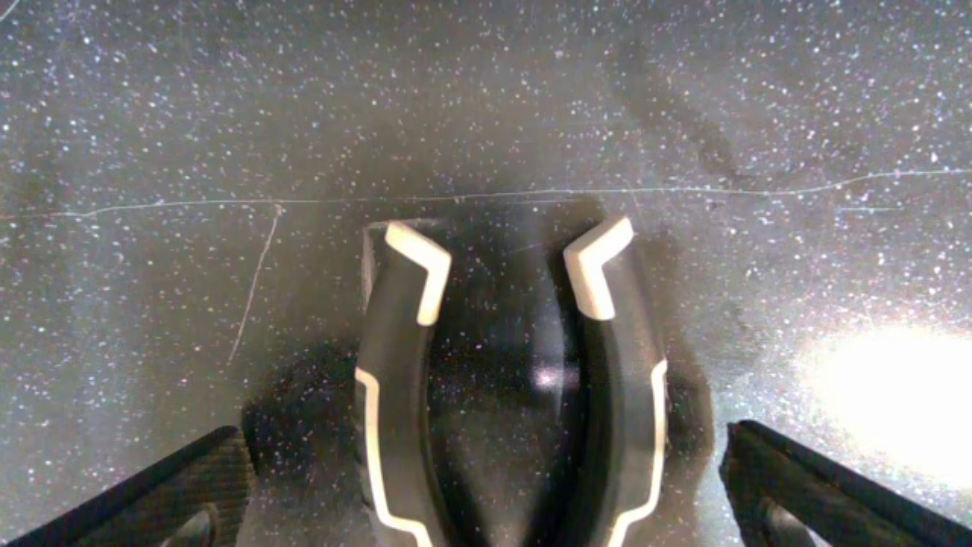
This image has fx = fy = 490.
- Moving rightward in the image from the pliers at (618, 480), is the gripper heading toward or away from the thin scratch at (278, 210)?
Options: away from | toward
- away from
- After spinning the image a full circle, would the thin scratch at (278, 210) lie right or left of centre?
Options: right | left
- left
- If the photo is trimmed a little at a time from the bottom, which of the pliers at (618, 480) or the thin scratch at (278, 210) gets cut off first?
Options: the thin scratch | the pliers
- the pliers
